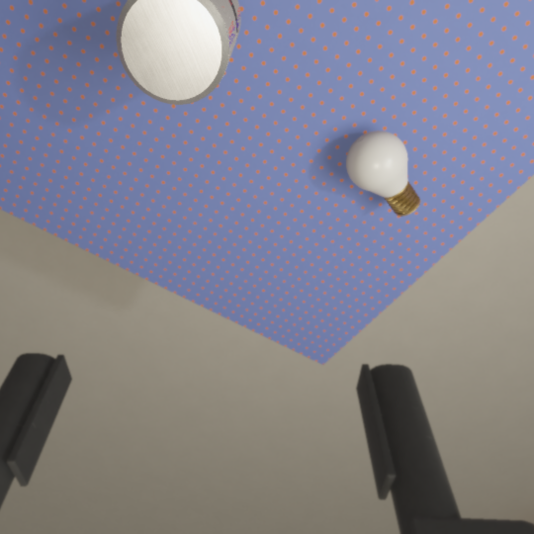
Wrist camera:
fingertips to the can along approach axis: 20.4 cm
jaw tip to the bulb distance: 30.1 cm
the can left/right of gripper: left
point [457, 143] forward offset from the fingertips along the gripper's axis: 32.1 cm
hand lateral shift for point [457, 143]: 19.0 cm right
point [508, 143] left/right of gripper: right
